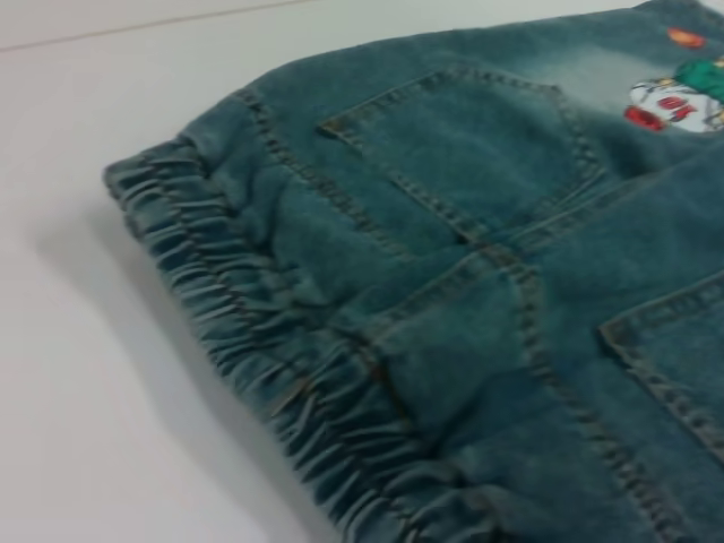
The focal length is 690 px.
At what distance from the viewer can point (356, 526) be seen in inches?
8.36

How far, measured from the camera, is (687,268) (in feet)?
1.00

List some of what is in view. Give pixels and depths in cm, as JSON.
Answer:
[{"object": "waist", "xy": [283, 373], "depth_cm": 24.1}]

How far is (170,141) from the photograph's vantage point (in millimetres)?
303

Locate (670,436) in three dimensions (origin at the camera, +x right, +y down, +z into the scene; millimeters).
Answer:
(112, 57, 248)

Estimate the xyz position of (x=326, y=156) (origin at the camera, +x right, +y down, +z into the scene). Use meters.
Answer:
(-0.013, -0.057, 0.332)

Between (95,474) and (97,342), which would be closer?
(95,474)

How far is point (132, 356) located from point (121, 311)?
0.02m

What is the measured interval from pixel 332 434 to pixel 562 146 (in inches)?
8.96

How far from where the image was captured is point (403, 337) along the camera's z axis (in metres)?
0.25

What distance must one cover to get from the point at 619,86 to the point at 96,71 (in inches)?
12.54

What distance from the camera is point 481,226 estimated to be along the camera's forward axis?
32.1 centimetres

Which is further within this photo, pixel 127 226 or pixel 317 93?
pixel 317 93

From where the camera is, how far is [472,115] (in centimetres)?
38.6

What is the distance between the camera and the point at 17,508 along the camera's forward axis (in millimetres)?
211

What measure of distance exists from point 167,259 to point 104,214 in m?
0.05

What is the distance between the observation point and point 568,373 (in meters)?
0.26

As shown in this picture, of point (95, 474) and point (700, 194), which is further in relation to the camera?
point (700, 194)
